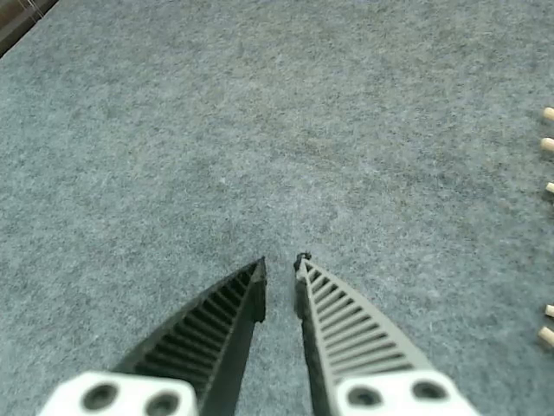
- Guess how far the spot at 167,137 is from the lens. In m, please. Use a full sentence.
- The depth of the spot at 167,137 is 0.270 m.
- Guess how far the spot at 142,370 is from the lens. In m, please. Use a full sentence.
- The depth of the spot at 142,370 is 0.083 m.
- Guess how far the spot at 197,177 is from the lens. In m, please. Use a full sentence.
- The depth of the spot at 197,177 is 0.245 m.
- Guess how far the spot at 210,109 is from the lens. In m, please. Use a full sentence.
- The depth of the spot at 210,109 is 0.274 m.
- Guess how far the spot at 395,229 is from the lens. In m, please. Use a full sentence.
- The depth of the spot at 395,229 is 0.196 m.
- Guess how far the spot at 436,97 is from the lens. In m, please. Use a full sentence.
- The depth of the spot at 436,97 is 0.232 m.
